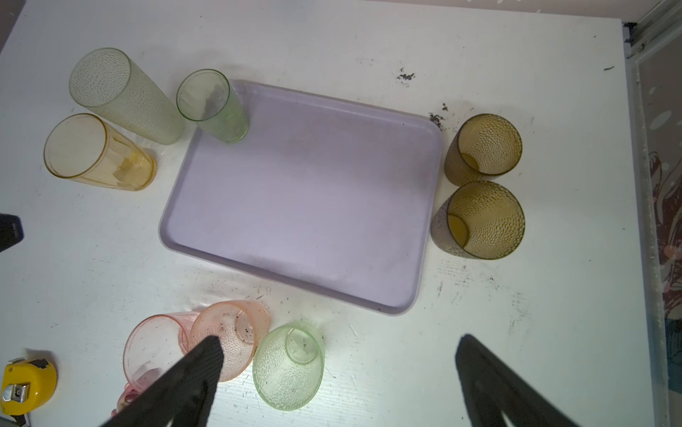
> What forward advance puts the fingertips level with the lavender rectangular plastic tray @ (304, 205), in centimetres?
25.9 centimeters
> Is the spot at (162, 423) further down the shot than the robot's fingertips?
Yes
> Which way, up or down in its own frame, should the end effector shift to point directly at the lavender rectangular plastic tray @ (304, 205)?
Down
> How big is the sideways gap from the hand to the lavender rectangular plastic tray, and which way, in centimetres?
Left 5.0 centimeters
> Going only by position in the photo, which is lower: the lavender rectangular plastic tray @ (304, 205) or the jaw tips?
The jaw tips
